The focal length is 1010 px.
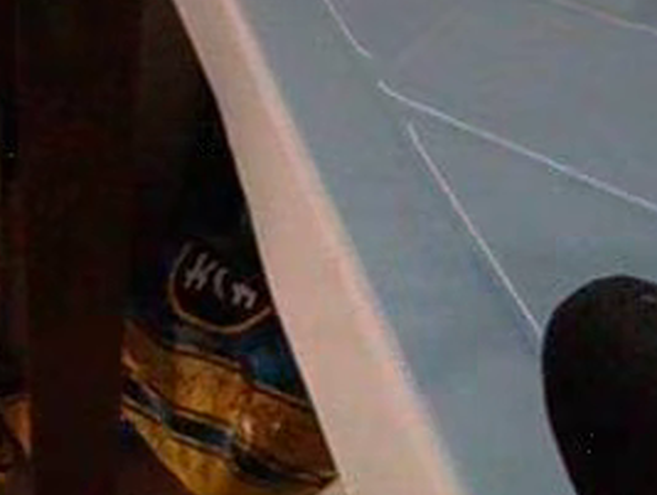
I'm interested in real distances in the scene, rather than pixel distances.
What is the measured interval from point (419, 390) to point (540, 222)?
0.208ft

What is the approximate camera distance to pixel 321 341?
0.699 ft

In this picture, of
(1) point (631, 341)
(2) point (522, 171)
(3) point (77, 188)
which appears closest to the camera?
(1) point (631, 341)

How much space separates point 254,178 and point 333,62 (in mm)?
40

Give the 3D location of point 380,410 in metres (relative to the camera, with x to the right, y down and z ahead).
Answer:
(0.009, 0.029, 0.183)

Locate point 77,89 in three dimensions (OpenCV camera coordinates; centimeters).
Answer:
(-12.4, -7.8, 48.9)

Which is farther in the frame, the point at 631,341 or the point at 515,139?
the point at 515,139

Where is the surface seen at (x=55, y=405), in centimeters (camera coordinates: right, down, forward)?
(-18.0, 10.5, 64.5)

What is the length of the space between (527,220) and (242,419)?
63.1 cm

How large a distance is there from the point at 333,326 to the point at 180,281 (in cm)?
68.4

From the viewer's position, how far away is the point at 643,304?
0.10 metres

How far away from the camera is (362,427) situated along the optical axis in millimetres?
189

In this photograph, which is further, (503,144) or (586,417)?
(503,144)

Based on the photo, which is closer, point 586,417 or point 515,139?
point 586,417

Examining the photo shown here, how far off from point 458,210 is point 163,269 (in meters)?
0.69

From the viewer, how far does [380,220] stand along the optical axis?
0.22 metres

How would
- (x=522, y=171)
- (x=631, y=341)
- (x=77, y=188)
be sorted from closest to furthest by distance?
(x=631, y=341)
(x=522, y=171)
(x=77, y=188)

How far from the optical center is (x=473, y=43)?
302mm

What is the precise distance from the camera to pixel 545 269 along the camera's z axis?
0.21 metres

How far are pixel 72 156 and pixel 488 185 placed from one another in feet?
1.07

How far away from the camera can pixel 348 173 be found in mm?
231

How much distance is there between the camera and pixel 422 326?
7.59 inches

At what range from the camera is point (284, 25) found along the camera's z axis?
29.7 centimetres
